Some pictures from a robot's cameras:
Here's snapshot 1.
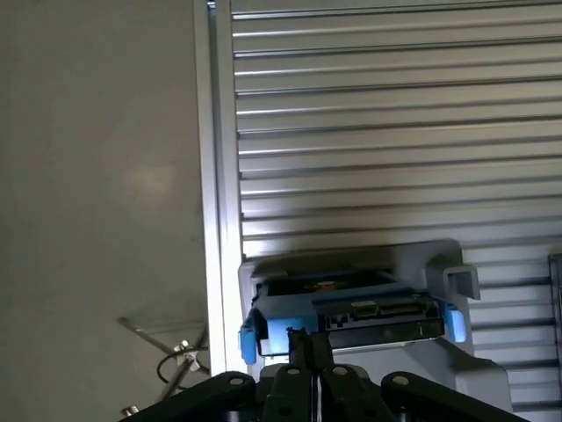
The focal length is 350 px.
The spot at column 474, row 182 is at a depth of 34.0 cm.
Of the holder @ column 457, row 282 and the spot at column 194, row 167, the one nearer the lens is the holder @ column 457, row 282.
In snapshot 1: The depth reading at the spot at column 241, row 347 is 17.3 cm.
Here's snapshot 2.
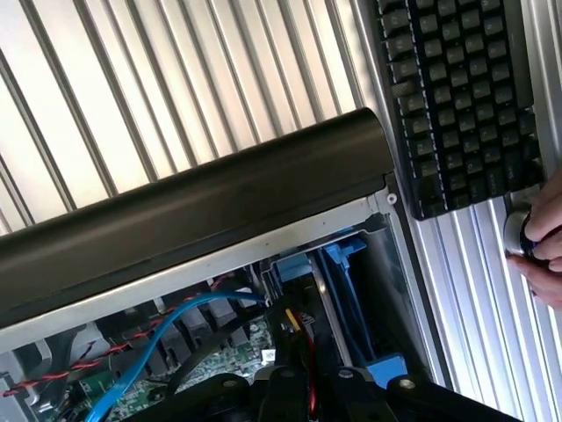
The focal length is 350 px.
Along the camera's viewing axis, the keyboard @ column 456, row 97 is 29.4 cm out.
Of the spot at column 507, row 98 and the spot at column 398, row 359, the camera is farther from the spot at column 507, row 98.
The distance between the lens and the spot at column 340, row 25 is 31.0 cm.
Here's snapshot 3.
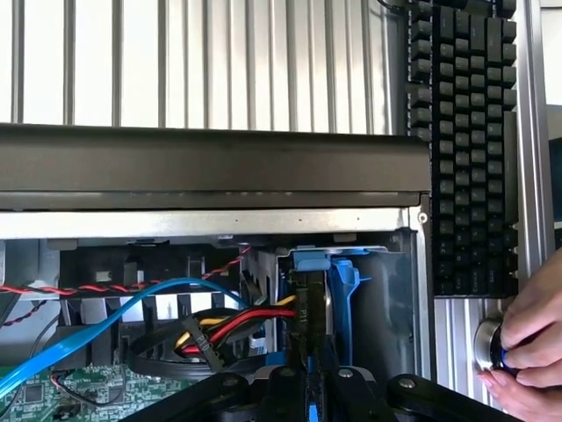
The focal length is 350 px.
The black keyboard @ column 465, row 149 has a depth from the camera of 33.7 cm.
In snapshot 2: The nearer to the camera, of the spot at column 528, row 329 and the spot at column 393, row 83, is the spot at column 393, row 83.
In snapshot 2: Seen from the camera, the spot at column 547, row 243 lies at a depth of 30.5 cm.
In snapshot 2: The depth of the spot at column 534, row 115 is 30.9 cm.
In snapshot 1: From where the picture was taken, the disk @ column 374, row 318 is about 18.2 cm away.
